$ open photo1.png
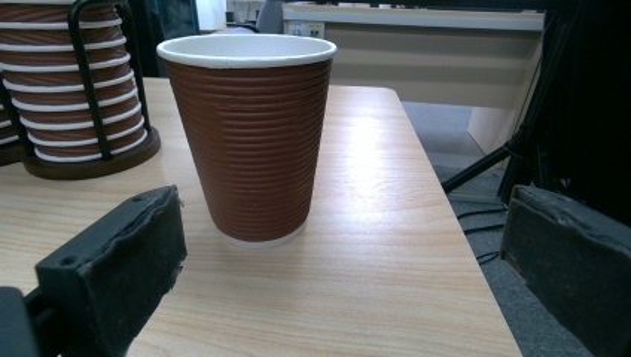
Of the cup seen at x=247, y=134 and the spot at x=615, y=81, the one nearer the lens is the cup seen at x=247, y=134.
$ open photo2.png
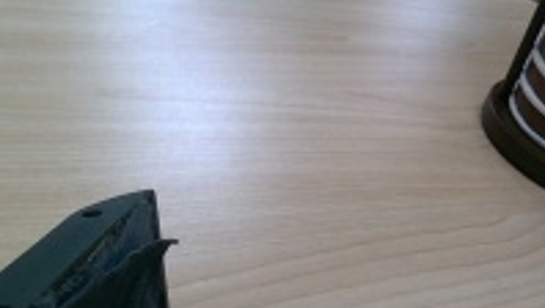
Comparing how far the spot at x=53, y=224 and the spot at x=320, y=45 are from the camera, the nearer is the spot at x=53, y=224.
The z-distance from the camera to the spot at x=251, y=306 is 0.18m.
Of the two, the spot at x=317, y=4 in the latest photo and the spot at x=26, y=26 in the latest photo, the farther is the spot at x=317, y=4 in the latest photo.
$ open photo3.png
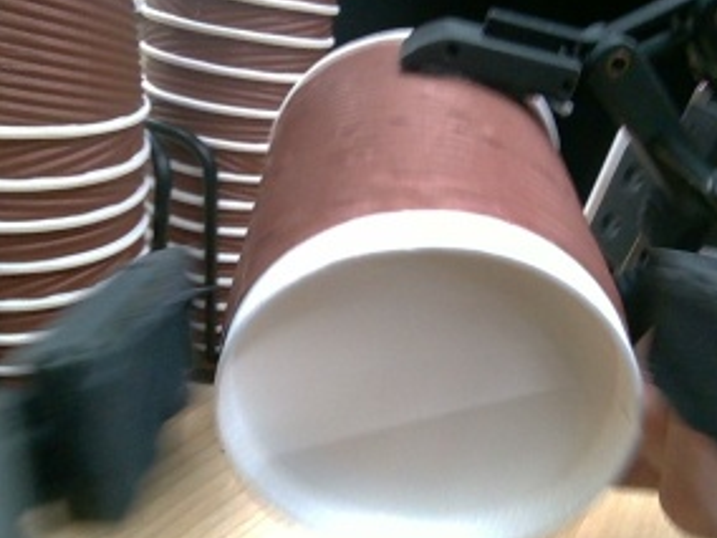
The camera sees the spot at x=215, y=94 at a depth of 0.23m.
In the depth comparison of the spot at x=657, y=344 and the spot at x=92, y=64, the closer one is the spot at x=657, y=344.
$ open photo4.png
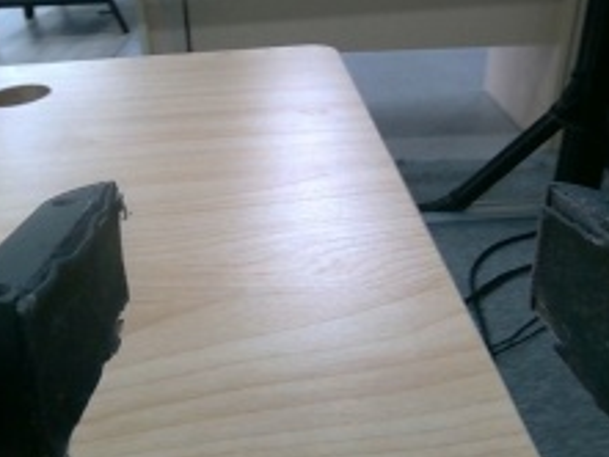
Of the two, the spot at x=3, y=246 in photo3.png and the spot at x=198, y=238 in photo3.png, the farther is the spot at x=198, y=238 in photo3.png.
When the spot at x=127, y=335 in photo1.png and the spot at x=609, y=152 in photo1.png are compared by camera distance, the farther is the spot at x=609, y=152 in photo1.png.
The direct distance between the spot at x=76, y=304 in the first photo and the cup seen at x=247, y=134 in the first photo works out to 0.10m.
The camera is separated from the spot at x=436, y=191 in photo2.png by 0.25m.
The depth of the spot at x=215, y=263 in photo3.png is 0.26m.
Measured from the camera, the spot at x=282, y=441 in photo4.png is 0.17m away.
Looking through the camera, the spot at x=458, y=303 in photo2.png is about 0.20m away.
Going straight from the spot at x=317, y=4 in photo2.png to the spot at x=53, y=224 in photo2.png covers 0.24m.
